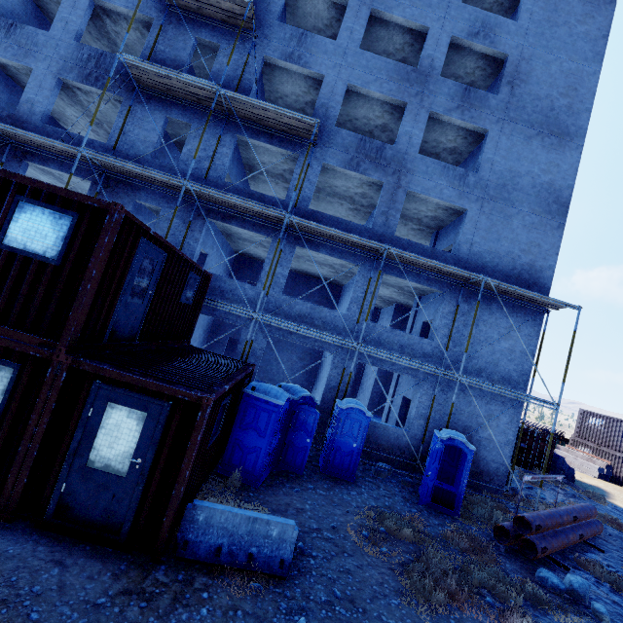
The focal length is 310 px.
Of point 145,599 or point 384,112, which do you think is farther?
point 384,112

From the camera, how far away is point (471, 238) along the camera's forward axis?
14039 mm

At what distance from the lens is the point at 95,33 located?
1652 cm

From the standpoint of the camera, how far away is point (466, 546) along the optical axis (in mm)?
7957

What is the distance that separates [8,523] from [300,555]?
189 inches

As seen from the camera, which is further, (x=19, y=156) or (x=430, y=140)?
(x=430, y=140)

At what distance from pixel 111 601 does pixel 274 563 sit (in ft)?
7.91

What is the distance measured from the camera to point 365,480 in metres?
10.6

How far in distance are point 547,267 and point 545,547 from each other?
11059mm

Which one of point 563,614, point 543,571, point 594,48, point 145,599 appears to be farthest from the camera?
point 594,48

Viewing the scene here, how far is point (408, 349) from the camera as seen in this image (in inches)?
530

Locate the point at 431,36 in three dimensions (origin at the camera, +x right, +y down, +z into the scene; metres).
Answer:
(5.68, -12.99, 14.71)

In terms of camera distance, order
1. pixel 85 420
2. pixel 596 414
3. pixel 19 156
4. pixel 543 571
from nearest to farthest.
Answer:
1. pixel 85 420
2. pixel 543 571
3. pixel 19 156
4. pixel 596 414

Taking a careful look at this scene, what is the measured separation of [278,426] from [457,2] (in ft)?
67.7

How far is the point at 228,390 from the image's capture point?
21.8 ft

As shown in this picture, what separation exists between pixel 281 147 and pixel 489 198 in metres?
9.68

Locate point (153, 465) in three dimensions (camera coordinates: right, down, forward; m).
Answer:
(-2.55, 2.49, 5.02)

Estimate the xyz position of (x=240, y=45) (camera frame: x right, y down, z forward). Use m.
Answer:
(-3.20, -12.06, 14.11)

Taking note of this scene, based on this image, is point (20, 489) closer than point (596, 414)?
Yes

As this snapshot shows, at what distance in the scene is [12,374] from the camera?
4.95 meters

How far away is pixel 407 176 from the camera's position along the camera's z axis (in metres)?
14.1

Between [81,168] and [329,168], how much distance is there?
10.9 meters

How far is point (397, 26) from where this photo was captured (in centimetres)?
1559
